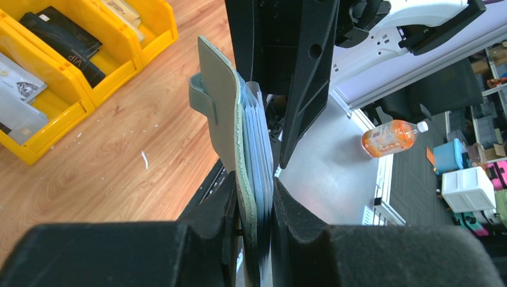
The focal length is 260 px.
What's the minimum gripper opening that fits around the orange bottle? Roughly is fine.
I'd put it at 11 cm.
Which is the more distant of the yellow bin at (x=64, y=101) and the orange bottle?
It's the orange bottle.
